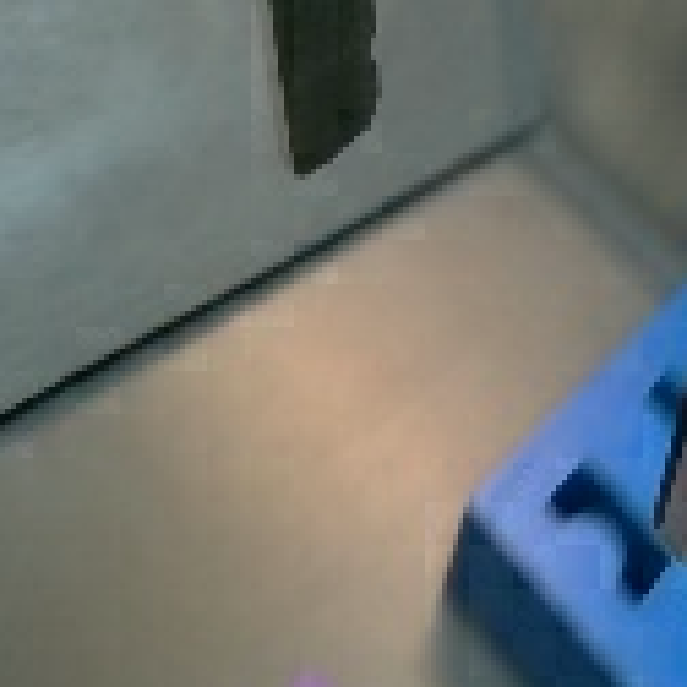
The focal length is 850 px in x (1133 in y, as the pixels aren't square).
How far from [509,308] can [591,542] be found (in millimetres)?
169

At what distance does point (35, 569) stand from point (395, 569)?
5.96 inches

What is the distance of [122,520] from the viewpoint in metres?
0.38

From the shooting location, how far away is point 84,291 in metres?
0.42

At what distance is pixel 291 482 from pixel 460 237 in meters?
0.18

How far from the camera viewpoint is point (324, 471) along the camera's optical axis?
0.41 meters

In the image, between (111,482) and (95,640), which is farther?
(111,482)

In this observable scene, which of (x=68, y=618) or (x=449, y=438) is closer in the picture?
(x=68, y=618)

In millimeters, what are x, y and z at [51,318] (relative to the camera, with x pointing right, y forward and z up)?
(-132, 411, 7)

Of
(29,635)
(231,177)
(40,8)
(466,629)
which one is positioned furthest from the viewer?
(231,177)

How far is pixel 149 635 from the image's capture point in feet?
1.16

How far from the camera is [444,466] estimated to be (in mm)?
421

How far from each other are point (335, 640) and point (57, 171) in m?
0.21

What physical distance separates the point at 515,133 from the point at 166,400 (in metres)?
0.29

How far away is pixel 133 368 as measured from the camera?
43.2 cm

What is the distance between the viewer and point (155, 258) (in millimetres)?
440

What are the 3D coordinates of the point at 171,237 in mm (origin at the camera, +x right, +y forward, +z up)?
(-84, 445, 39)

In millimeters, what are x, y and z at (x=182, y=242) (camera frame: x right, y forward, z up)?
(-80, 448, 37)

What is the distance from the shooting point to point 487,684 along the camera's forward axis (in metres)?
0.36

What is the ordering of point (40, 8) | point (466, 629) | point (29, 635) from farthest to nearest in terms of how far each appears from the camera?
point (40, 8) → point (466, 629) → point (29, 635)

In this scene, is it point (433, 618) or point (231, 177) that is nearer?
point (433, 618)

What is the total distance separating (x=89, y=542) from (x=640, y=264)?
35.2 centimetres

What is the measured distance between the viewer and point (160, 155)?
0.45m
